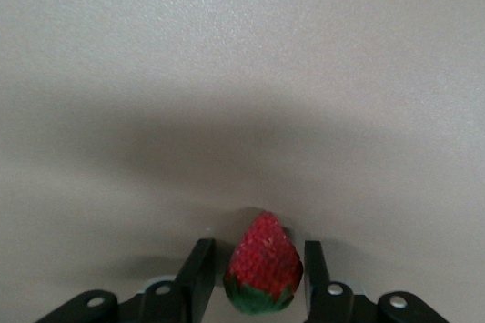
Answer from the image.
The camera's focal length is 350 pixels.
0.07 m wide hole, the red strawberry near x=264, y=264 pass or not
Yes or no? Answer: yes
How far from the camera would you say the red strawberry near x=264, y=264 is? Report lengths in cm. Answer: Maybe 13.3 cm.
